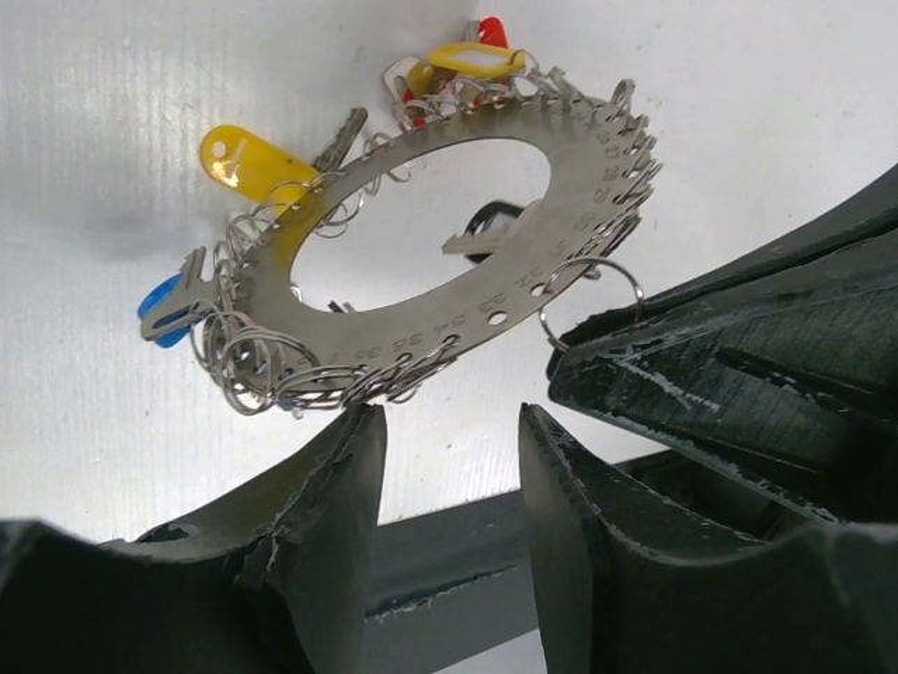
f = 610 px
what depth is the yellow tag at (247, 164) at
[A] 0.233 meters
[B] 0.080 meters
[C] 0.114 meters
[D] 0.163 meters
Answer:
[A] 0.233 meters
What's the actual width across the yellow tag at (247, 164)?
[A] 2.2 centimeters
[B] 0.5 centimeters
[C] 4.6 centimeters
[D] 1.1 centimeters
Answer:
[A] 2.2 centimeters
